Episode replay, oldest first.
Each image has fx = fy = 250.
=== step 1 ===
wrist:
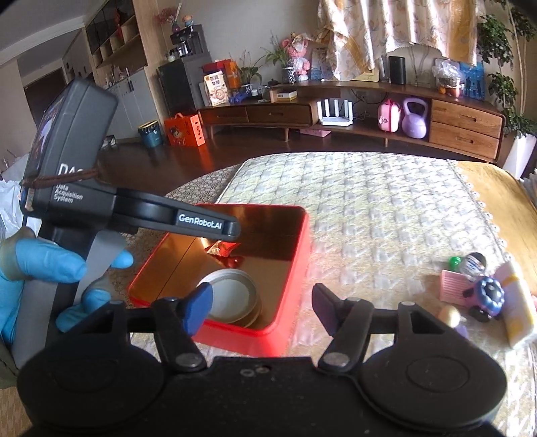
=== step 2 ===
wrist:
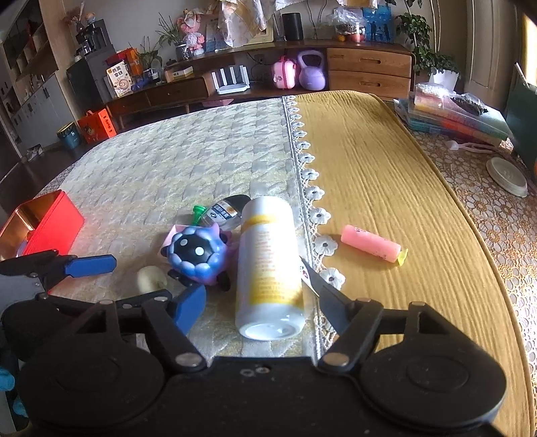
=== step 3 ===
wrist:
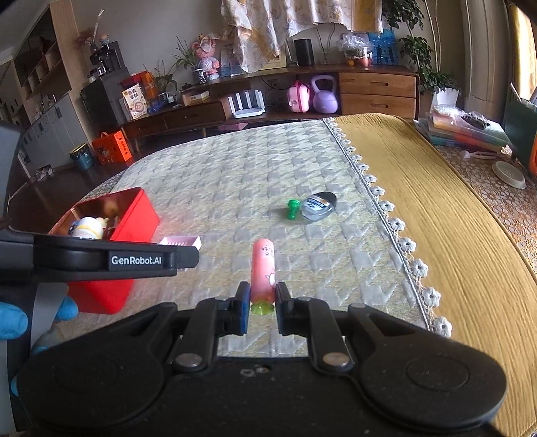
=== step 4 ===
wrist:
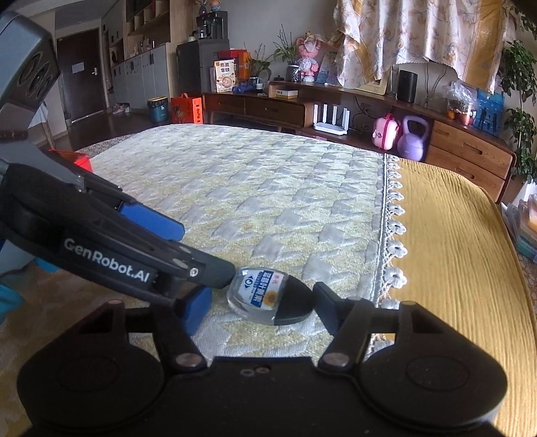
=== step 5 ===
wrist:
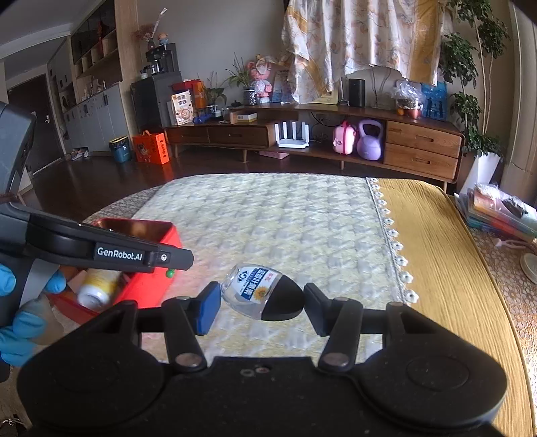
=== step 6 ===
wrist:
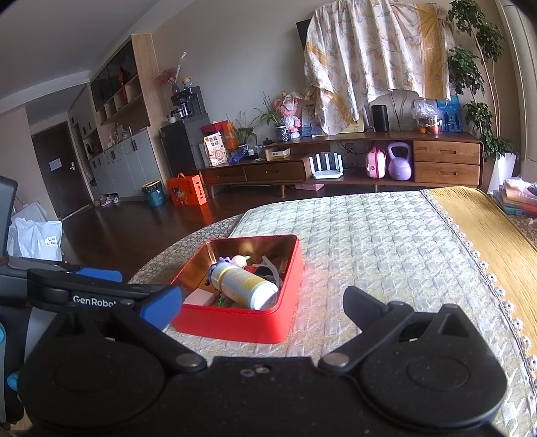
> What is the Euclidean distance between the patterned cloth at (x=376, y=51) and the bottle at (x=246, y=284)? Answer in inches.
74.4 inches
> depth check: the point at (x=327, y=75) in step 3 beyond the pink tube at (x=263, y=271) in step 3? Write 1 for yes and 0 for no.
1
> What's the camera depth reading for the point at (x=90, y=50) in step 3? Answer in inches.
65.9 inches
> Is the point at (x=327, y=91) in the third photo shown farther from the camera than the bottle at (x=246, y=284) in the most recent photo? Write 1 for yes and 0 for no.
1
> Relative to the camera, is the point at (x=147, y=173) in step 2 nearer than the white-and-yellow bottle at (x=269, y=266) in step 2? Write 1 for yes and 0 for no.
0
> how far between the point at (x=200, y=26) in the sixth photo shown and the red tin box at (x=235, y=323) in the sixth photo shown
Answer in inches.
113.6 inches
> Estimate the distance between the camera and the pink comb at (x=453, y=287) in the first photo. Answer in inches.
9.2 inches
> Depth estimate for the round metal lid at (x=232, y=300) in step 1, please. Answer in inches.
10.8 inches
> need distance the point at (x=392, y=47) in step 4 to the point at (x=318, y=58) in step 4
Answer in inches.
25.0 inches
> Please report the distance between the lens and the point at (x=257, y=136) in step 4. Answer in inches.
17.2 inches
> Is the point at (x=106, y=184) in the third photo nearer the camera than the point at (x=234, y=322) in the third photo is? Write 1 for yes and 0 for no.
0
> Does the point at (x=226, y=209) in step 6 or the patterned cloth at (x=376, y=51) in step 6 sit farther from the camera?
The point at (x=226, y=209) in step 6
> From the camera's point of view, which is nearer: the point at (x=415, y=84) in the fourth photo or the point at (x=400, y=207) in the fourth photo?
The point at (x=400, y=207) in the fourth photo
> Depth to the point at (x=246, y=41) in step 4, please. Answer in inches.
74.0 inches
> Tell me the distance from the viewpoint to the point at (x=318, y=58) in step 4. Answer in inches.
60.7 inches
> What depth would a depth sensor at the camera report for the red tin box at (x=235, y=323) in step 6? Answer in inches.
11.8 inches
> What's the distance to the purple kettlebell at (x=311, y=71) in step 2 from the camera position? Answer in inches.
50.0 inches
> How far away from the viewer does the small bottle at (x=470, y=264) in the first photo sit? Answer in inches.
9.6 inches
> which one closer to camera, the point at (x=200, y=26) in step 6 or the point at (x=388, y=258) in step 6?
The point at (x=388, y=258) in step 6
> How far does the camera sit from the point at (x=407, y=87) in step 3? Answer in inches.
45.9 inches
